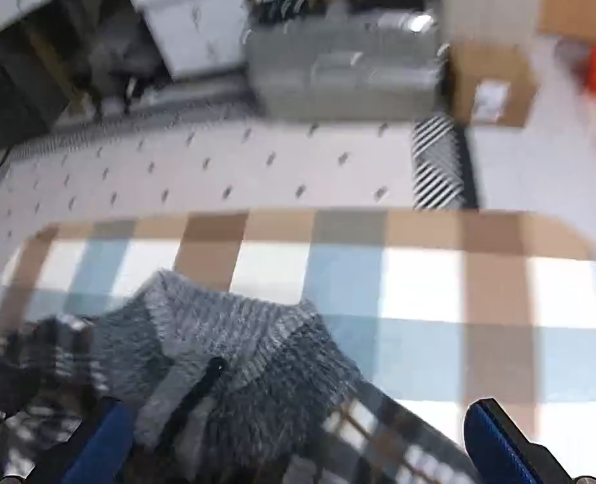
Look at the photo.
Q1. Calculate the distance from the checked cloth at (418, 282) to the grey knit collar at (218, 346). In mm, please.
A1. about 156 millimetres

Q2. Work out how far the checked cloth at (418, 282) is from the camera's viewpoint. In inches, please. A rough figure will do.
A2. about 11 inches

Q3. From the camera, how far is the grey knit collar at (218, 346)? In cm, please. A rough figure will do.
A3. about 28 centimetres

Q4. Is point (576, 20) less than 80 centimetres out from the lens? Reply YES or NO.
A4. NO

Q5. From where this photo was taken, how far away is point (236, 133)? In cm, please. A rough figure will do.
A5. about 108 centimetres

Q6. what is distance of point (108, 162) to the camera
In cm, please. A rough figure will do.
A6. about 115 centimetres

